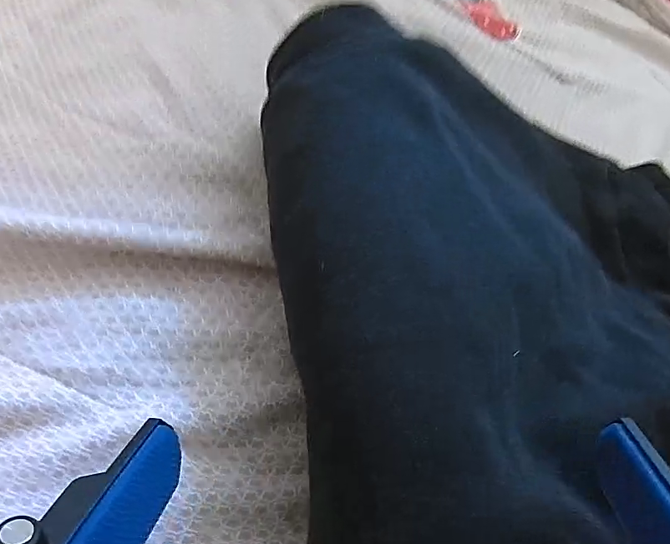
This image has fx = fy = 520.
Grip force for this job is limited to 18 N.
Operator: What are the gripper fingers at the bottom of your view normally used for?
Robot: They are used for grasping and holding objects.
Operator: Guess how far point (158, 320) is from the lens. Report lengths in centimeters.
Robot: Approximately 16.5 centimeters
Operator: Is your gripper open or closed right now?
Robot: The gripper is open.
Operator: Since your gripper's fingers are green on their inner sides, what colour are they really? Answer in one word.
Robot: Blue
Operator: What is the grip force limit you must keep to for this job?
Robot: 18 N
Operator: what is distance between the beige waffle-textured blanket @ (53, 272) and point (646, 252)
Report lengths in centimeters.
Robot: Approximately 23.8 centimeters
